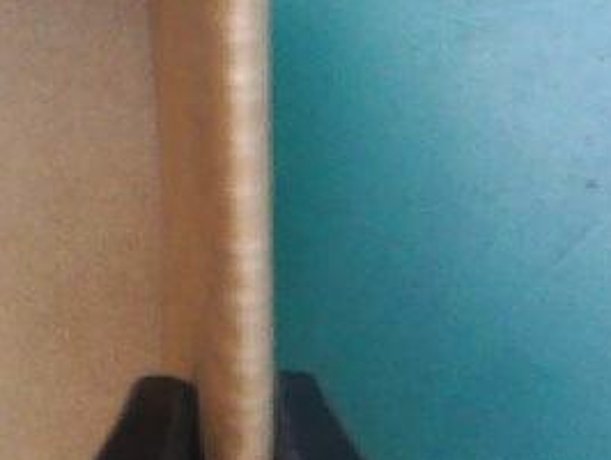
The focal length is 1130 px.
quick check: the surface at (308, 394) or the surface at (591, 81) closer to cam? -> The surface at (308, 394).
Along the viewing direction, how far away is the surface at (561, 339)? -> Approximately 20.9 centimeters.
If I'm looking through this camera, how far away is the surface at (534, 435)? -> Approximately 21.0 centimeters.
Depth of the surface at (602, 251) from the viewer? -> Approximately 20.8 centimeters.
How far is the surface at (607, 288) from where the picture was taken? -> Approximately 20.8 centimeters.
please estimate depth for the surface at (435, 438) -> Approximately 21.3 centimeters.
